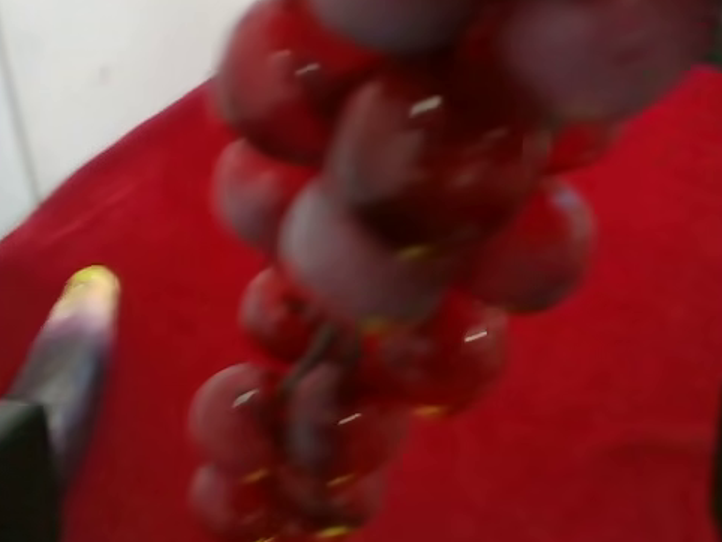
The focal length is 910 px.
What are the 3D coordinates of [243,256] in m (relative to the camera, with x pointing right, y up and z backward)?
(-0.072, 0.009, -0.561)

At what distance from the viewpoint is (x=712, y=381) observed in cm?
49.9

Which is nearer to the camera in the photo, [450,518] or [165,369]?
[450,518]

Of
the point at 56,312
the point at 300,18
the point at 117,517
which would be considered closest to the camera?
the point at 300,18

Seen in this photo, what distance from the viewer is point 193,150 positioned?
2.096ft

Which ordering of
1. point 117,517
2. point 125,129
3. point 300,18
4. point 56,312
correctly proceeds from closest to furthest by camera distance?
1. point 300,18
2. point 117,517
3. point 56,312
4. point 125,129

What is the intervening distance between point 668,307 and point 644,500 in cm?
13.5

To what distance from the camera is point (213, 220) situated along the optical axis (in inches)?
23.02

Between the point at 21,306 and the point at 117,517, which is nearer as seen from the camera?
the point at 117,517

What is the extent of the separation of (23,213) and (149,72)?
0.136 meters

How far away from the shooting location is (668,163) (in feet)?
2.096

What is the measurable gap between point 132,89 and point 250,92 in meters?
0.570

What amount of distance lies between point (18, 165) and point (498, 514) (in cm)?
36.0

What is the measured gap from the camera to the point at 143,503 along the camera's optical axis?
1.424 feet

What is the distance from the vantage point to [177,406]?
0.476m

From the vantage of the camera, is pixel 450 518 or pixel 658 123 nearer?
pixel 450 518

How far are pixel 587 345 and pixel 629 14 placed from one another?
0.451 meters

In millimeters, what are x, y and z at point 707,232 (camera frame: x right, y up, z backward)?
(221, 25, -587)

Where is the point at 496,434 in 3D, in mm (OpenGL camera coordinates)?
(69, -84, -470)

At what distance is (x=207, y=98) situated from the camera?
2.258 feet

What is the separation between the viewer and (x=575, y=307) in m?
0.536

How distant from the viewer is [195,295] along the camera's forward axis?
21.08 inches

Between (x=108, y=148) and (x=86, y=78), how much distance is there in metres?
0.057
